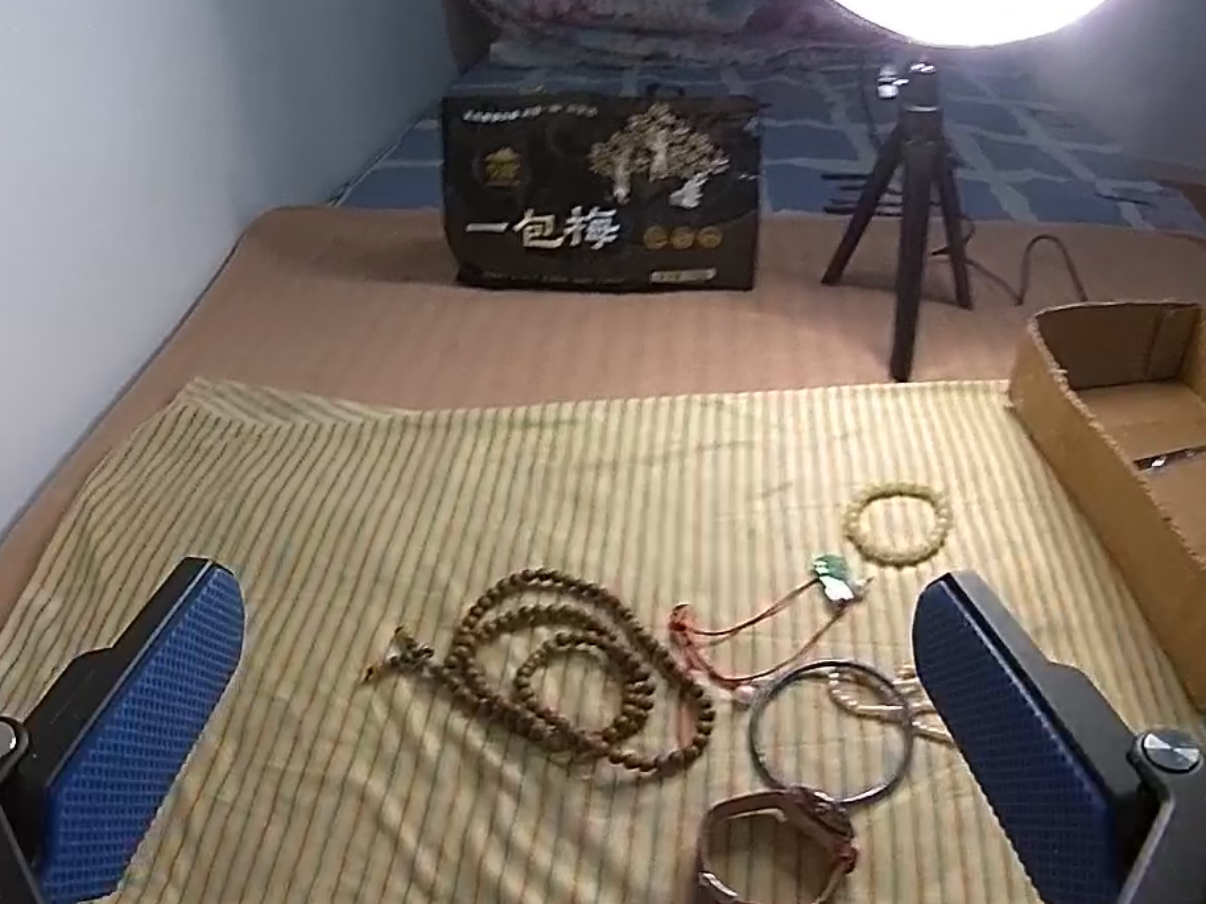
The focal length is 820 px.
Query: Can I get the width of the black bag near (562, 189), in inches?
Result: 5.8 inches.
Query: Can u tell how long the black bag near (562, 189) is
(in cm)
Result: 23.3 centimetres.
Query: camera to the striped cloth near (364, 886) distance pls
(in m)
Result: 0.254 metres.
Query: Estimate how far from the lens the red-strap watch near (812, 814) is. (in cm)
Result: 25.3 centimetres.
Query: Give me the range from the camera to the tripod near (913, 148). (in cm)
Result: 48.9 centimetres.
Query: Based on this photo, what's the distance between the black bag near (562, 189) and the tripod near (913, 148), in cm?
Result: 25.3 centimetres.
